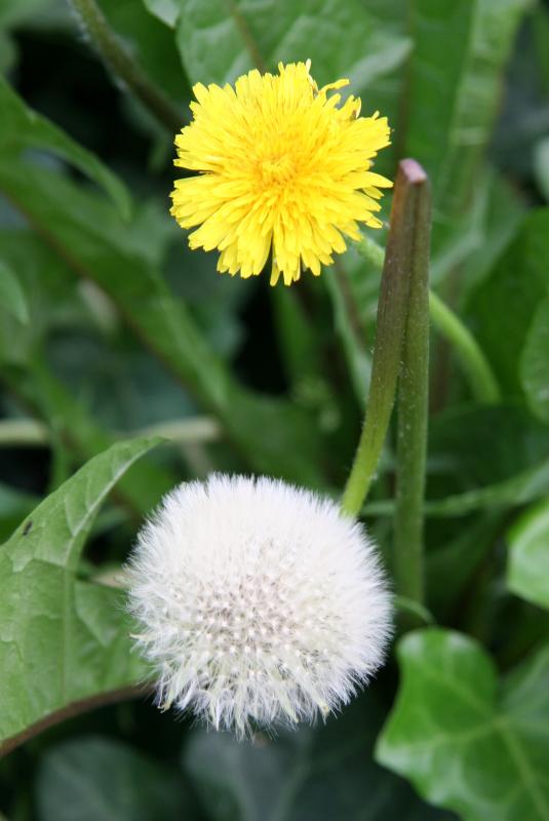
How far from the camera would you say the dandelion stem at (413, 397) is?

27 cm

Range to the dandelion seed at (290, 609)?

25 cm

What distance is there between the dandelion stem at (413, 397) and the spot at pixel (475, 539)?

11 cm

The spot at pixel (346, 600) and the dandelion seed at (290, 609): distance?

1 cm

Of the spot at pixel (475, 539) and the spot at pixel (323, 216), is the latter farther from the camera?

no

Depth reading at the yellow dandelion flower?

25 cm

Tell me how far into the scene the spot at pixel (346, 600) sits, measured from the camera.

25 cm

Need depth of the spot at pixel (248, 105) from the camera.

26 cm

